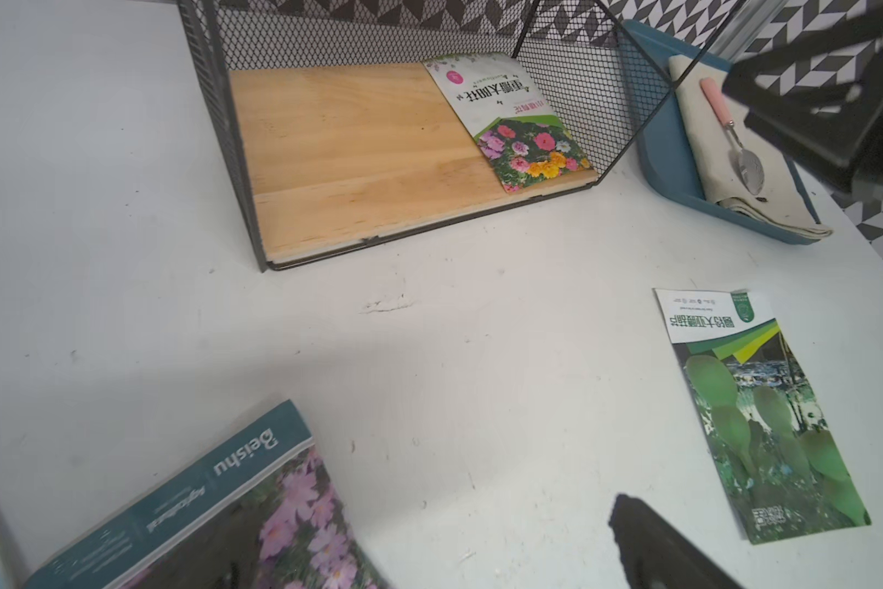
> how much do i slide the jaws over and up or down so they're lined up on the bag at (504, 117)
right by 8.4 cm, up by 7.0 cm
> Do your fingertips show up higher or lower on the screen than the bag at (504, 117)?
lower
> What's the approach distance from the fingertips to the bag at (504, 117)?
approximately 30.5 cm
